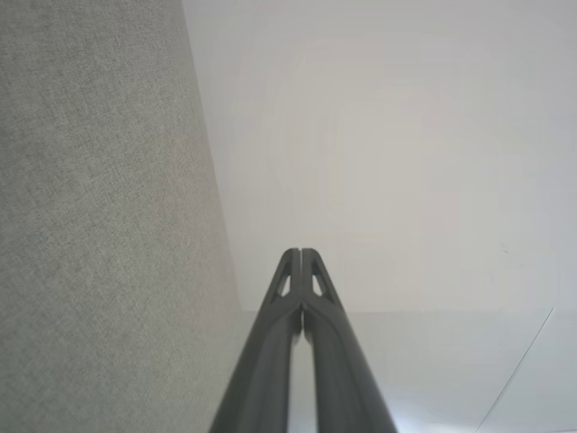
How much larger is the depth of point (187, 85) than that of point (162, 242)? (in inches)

2.4 inches

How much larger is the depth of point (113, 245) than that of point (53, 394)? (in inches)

1.6 inches

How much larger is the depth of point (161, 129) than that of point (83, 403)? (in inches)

3.2 inches

